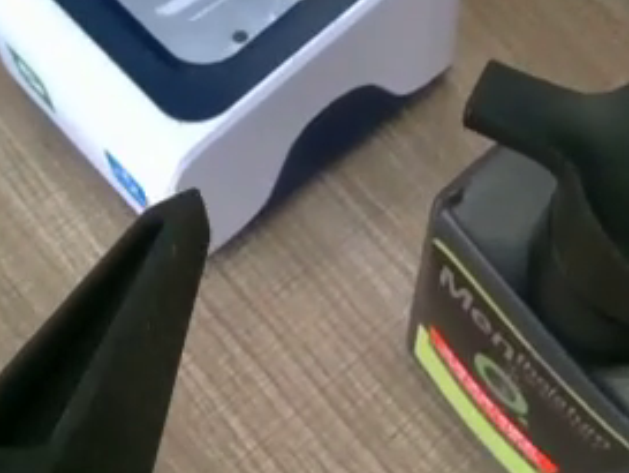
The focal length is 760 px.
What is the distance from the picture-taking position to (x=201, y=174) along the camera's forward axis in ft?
0.649

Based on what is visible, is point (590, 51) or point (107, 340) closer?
point (107, 340)

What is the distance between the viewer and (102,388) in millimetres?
89

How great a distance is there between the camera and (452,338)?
16.1cm

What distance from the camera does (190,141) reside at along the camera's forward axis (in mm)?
189

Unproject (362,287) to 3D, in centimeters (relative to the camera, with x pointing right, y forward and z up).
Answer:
(1.5, 23.1, -1.5)

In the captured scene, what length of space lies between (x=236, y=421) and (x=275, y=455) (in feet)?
0.048

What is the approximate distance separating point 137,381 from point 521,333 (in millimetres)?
66

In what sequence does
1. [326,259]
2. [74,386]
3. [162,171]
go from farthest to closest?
1. [326,259]
2. [162,171]
3. [74,386]

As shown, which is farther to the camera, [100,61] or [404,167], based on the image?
[404,167]

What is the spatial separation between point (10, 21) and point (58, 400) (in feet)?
0.488

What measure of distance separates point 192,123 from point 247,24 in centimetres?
3.0

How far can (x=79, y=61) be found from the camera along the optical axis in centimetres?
19.9

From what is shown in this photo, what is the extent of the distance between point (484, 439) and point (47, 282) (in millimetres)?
134

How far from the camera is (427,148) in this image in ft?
0.823

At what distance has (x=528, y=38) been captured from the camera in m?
0.273

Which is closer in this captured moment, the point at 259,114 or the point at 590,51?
the point at 259,114

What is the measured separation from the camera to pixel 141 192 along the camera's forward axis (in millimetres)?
212

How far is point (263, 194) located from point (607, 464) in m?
0.127

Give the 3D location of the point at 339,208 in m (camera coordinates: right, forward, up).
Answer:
(0.009, 0.242, 0.009)

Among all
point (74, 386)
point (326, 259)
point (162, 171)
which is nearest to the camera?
point (74, 386)

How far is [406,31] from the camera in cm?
21.6

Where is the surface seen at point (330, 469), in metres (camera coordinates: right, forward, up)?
(0.005, 0.210, -0.064)
